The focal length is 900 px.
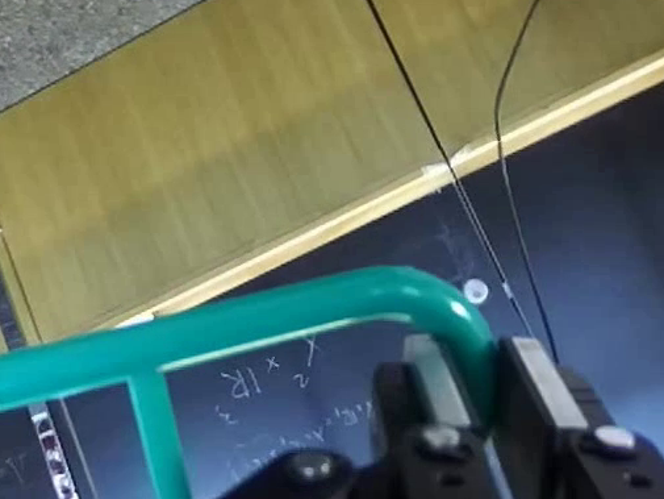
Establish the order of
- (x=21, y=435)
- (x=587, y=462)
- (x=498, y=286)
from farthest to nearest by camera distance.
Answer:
(x=21, y=435) → (x=498, y=286) → (x=587, y=462)

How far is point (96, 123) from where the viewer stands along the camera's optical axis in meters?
2.228

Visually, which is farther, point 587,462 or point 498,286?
point 498,286

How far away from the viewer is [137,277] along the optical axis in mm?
2144

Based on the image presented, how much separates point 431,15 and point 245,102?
47.4cm

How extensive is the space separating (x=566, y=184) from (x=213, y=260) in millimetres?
812

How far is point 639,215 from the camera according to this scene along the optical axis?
1936 mm

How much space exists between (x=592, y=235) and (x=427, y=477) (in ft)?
6.288

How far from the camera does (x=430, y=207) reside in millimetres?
2031

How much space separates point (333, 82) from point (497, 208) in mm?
481

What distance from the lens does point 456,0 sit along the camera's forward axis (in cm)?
207.1

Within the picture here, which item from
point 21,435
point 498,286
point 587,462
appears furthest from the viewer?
point 21,435

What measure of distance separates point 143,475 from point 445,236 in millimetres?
893

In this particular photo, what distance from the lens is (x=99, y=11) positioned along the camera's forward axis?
6.772 feet

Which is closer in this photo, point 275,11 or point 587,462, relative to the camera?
point 587,462

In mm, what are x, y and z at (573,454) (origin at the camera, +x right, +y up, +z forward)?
(33, -28, 125)

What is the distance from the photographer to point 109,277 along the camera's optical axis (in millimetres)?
2160

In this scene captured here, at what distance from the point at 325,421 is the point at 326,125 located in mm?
678

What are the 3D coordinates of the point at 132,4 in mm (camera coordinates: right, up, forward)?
(-465, 566, 2094)

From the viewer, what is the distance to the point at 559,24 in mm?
2018

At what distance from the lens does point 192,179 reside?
7.058ft

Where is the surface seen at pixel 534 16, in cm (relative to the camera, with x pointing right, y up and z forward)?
(44.5, 51.3, 203.1)

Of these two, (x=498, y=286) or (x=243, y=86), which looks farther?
(x=243, y=86)
